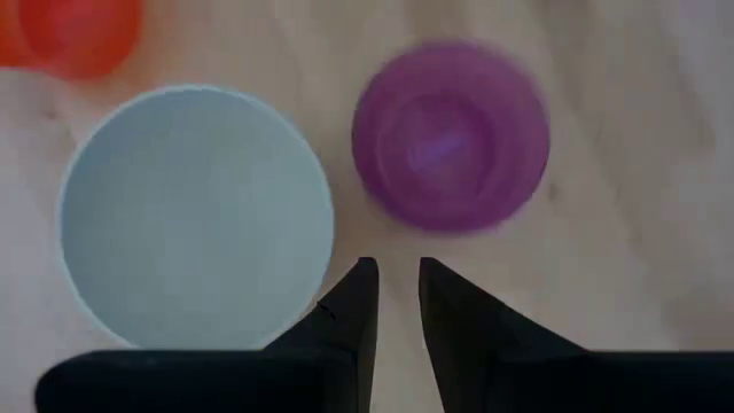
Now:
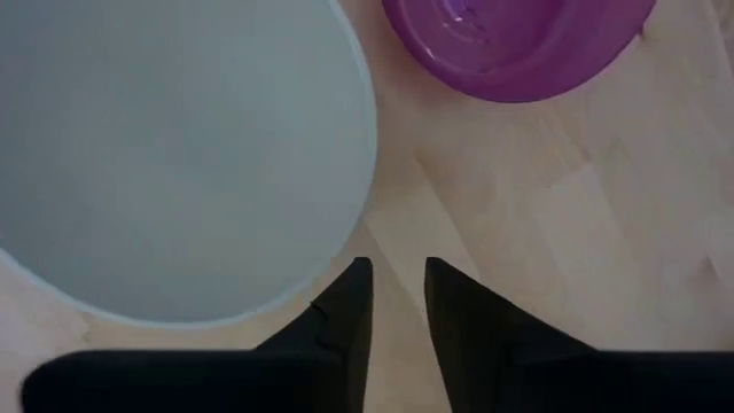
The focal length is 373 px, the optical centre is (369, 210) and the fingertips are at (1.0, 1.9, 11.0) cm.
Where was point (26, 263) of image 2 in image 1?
[84, 297]
